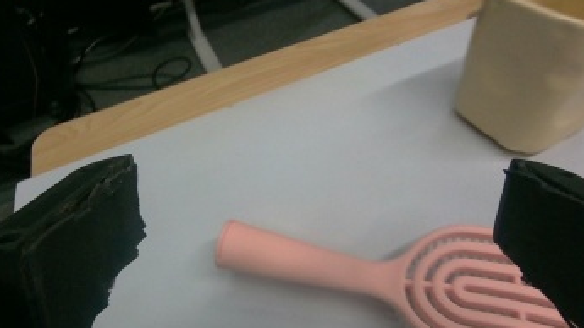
Operator: Scanning the photo from its left edge to its right, does the centre come before or after the hairbrush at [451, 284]?
Robot: before
Operator: Pushing the hairbrush in a straight line until it touches the cup: which way does the hairbrush travel in the camera's view, left or right?
Robot: right
Operator: If the cup tows the pink handle behind it, which way is the pair heading in the image, right or left?
Robot: right
